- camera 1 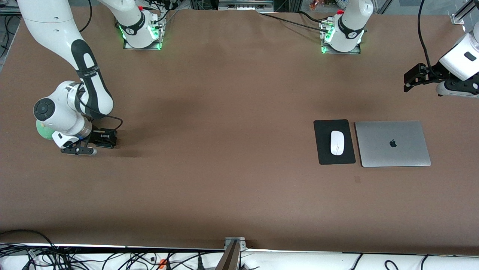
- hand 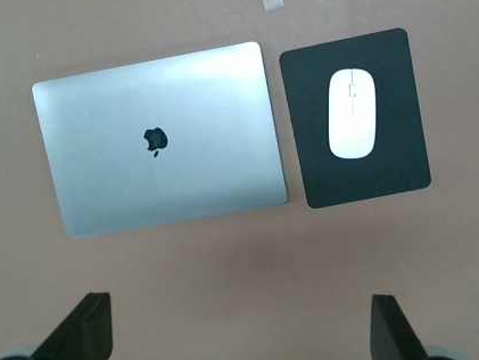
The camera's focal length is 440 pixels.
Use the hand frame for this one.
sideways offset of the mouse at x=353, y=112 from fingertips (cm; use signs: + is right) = 11.5
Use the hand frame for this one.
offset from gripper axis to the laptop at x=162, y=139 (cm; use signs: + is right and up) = [-12.9, 2.5]
